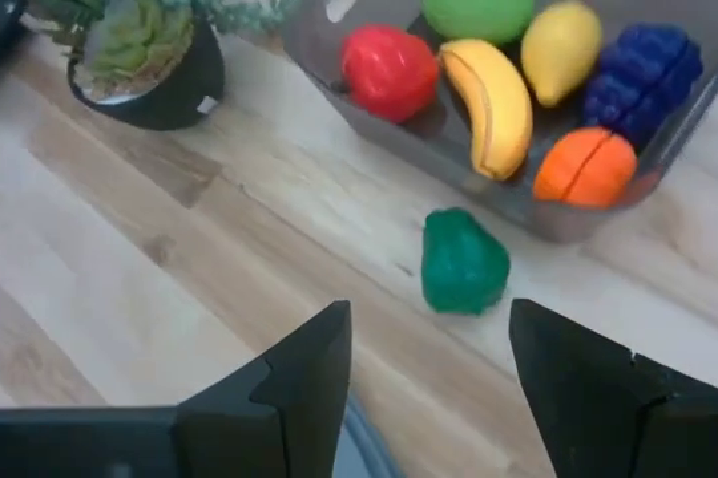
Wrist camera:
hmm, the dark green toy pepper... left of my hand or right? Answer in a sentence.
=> For alignment with the dark green toy pepper, the direction of travel is right.
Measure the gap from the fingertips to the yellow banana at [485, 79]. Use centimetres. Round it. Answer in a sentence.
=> The distance from the fingertips to the yellow banana at [485, 79] is 17 cm.
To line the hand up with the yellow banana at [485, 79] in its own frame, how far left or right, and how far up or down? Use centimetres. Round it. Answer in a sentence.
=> The alignment correction needed for the yellow banana at [485, 79] in the end effector's frame is 4 cm to the right and 6 cm up.
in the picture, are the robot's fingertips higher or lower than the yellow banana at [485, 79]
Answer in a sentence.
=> The robot's fingertips are lower in the picture.
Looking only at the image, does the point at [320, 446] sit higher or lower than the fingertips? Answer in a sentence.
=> In the image, the point at [320, 446] appears lower than the fingertips.
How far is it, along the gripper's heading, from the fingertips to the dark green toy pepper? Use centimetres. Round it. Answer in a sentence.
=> Looking down the gripper's axis, the fingertips are behind the dark green toy pepper by 10 cm.
